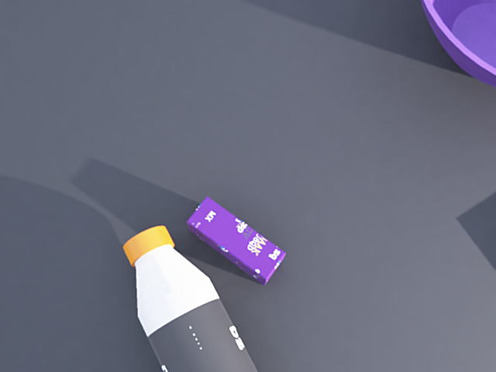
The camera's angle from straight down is 18°.
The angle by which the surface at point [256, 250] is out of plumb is 90°.
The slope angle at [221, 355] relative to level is 25°.
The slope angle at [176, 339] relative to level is 19°.
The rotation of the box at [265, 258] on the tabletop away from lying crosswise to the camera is 36°.
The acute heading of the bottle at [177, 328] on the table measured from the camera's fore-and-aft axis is 34°.
